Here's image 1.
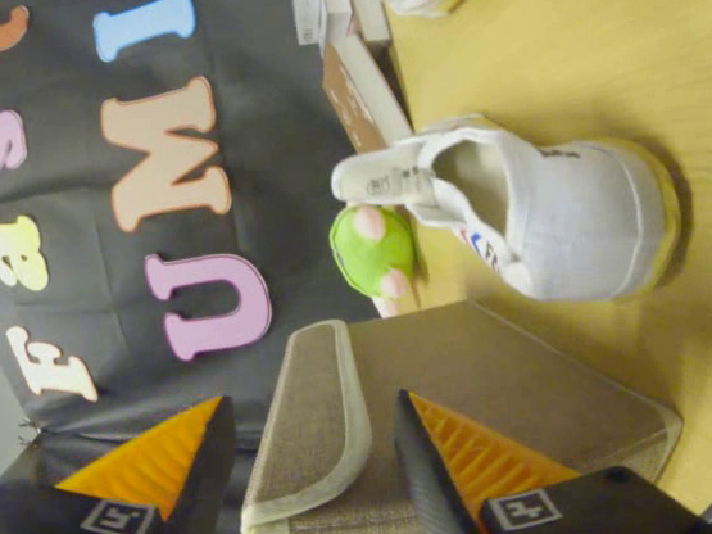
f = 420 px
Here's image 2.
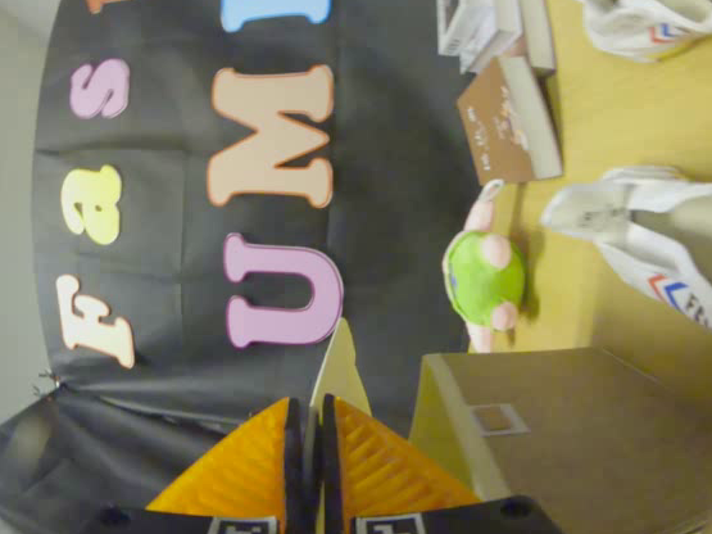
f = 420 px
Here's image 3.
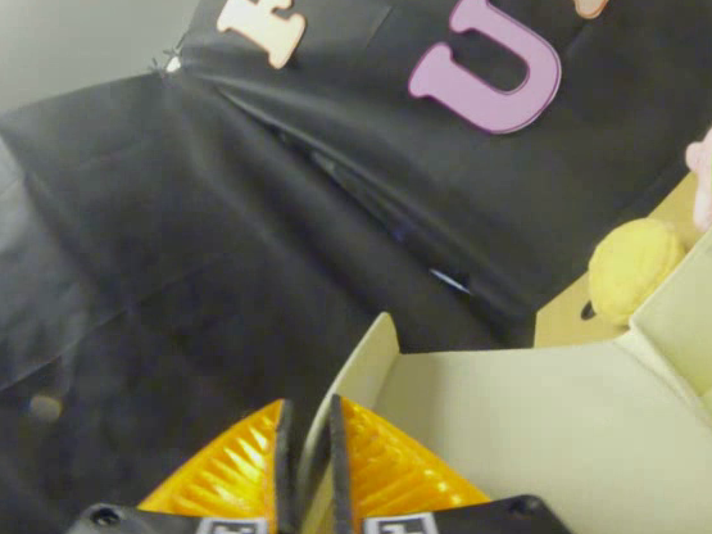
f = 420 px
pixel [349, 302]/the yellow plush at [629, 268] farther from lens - pixel [349, 302]
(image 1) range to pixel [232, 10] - 32.6 inches
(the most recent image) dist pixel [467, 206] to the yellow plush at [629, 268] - 22.0 inches
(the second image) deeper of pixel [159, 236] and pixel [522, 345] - pixel [159, 236]
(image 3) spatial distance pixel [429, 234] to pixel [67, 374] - 36.0 inches
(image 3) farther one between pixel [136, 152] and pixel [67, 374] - pixel [136, 152]
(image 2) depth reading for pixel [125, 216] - 40.2 inches
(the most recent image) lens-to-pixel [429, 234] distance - 43.5 inches
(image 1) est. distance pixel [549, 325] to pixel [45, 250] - 48.6 inches
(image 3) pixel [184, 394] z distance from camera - 25.0 inches
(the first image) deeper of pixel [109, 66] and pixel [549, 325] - pixel [109, 66]
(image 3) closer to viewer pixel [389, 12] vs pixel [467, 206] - pixel [389, 12]
